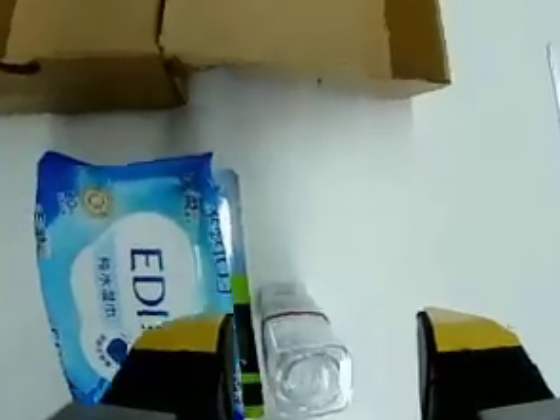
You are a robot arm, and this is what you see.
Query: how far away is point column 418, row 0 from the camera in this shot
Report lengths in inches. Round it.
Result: 9 in
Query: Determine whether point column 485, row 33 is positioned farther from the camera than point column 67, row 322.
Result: yes
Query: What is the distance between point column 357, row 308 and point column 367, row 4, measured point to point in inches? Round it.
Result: 8 in
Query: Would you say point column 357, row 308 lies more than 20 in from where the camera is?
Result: no
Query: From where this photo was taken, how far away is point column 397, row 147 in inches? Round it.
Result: 10 in
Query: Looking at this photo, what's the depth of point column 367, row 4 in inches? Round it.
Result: 9 in
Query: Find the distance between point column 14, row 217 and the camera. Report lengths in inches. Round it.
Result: 9 in
